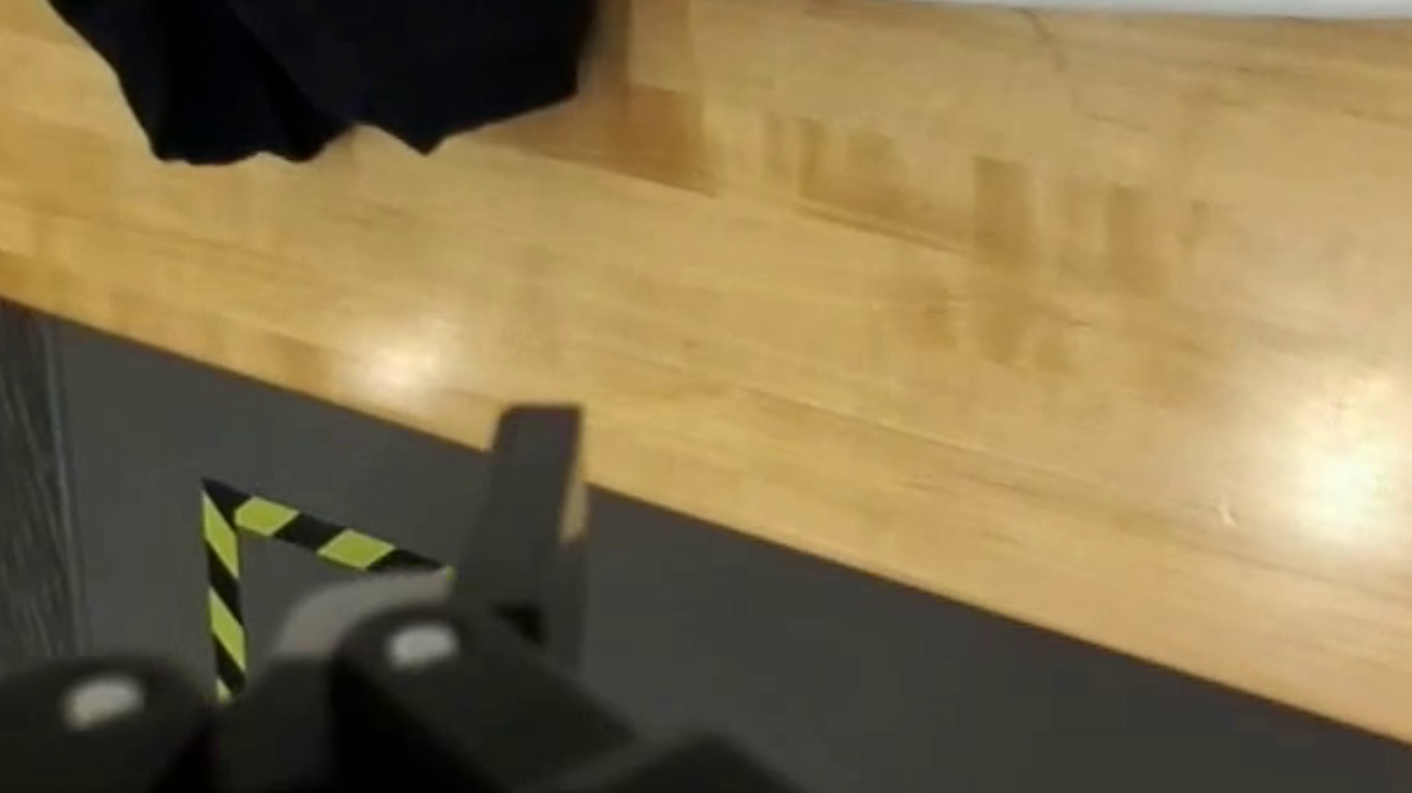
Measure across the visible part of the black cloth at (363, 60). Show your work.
Real span ≈ 13.4 cm
Edges: (50, 0), (563, 99)
Apparent span = √((563 − 50)² + (99 − 0)²) = 522 px
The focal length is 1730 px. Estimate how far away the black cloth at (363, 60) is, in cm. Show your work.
Depth = focal length × real span / apparent span = 1730 × 13.4 / 522 = 44.4 cm
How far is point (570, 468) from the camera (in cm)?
14.1
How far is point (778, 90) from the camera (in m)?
0.429
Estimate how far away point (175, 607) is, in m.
2.096
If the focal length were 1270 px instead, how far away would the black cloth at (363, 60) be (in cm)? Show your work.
Depth = focal length × real span / apparent span = 1270 × 13.4 / 522 = 32.6 cm
